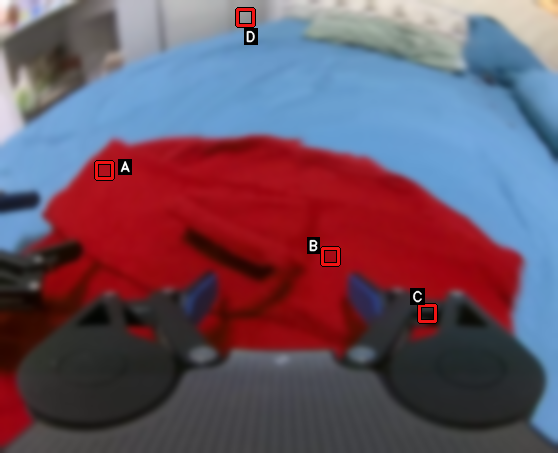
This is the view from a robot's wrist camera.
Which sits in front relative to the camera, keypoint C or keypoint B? Keypoint C
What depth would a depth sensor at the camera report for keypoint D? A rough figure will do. Approx. 1171 mm
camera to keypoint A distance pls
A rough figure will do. Approx. 255 mm
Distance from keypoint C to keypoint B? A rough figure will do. Approx. 120 mm
